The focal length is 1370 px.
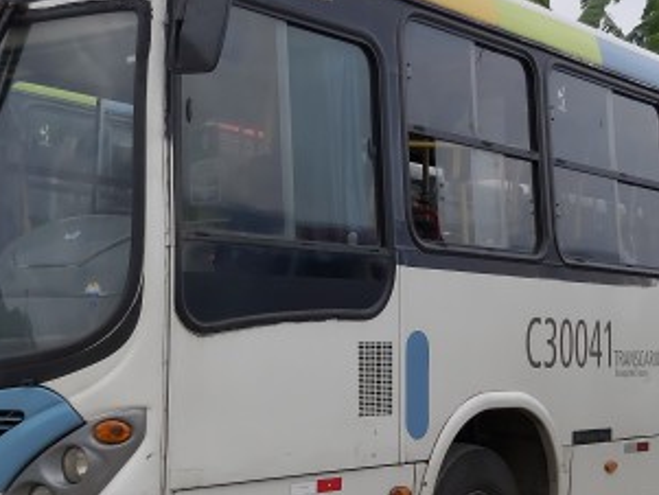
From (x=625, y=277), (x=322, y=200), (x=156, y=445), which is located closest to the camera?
(x=156, y=445)

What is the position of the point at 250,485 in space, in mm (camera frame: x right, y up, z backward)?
(-275, -828, -4784)

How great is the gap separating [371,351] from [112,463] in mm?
1329

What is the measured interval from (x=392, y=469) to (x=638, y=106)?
312cm

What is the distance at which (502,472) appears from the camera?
6.22m

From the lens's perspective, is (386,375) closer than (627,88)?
Yes

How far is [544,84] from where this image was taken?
22.1ft

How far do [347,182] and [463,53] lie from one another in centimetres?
117

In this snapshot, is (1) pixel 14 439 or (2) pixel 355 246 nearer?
(1) pixel 14 439

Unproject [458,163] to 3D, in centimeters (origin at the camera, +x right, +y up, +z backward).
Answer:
(57, 37, -609)

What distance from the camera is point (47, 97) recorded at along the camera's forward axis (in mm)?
4794

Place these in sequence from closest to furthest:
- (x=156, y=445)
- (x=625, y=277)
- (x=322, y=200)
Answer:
(x=156, y=445), (x=322, y=200), (x=625, y=277)

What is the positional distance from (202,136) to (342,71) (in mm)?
935

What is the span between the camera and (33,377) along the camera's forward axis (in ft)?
14.8

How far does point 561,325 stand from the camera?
21.7 feet

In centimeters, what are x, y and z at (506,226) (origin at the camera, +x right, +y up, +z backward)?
(82, 10, -636)

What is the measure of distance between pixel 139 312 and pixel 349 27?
1670 millimetres

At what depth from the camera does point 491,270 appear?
6.16 meters

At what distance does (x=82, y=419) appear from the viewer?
4424mm

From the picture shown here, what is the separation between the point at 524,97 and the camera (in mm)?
6615

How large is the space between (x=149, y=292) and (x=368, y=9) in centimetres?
179

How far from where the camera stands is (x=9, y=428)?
4.54 m

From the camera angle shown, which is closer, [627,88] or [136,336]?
[136,336]
